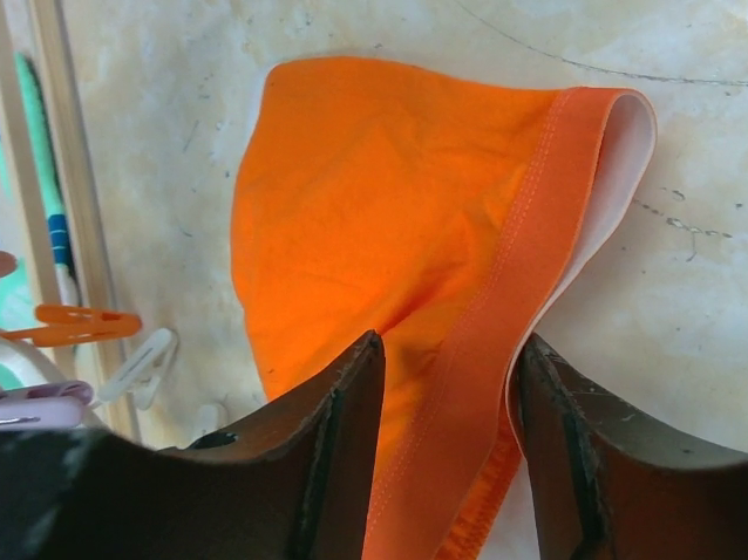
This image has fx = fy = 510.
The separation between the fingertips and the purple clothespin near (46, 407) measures 7 in.
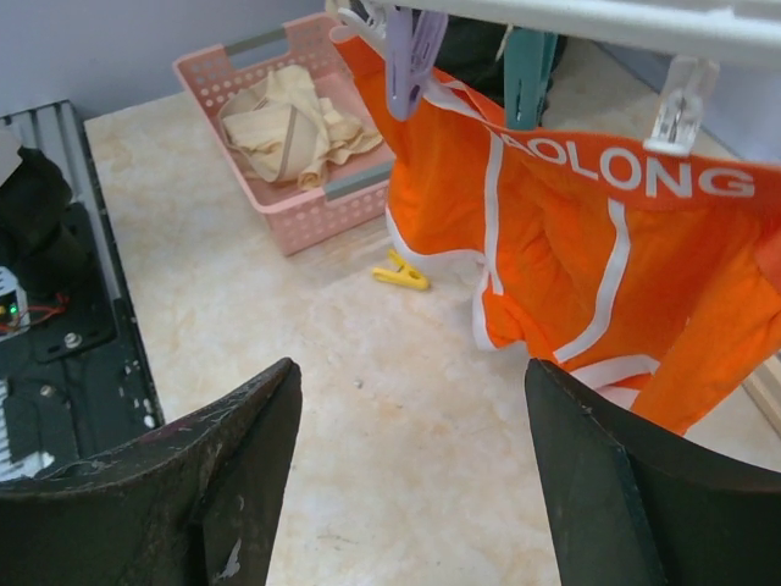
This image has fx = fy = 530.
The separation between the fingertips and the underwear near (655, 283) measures 6 in.
